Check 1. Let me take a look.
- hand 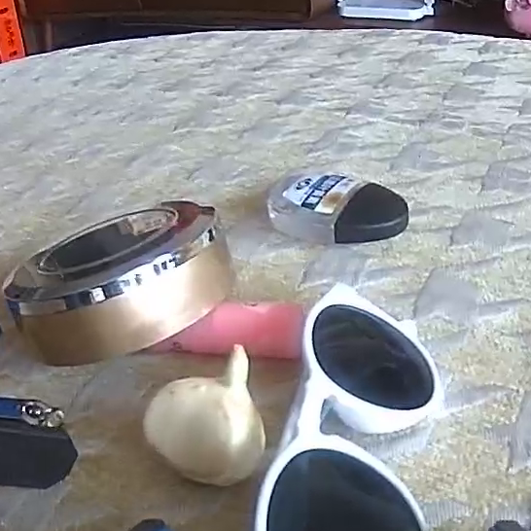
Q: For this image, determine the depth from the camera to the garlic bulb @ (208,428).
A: It's about 6.9 inches away.
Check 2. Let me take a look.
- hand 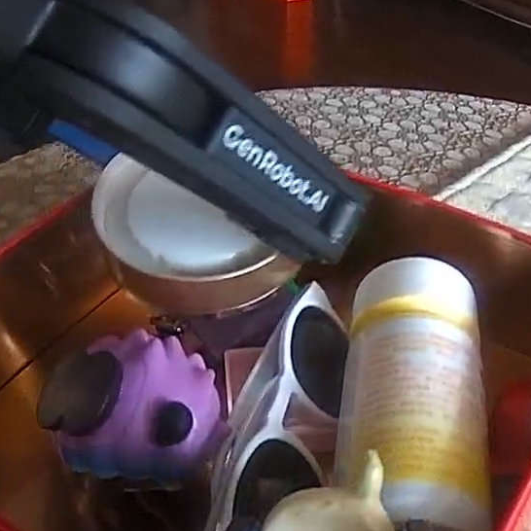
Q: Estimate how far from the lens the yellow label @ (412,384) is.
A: Around 8.1 inches.
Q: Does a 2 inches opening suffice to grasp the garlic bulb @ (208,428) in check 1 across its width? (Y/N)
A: Y
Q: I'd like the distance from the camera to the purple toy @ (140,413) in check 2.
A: The camera is 7.5 inches from the purple toy @ (140,413) in check 2.
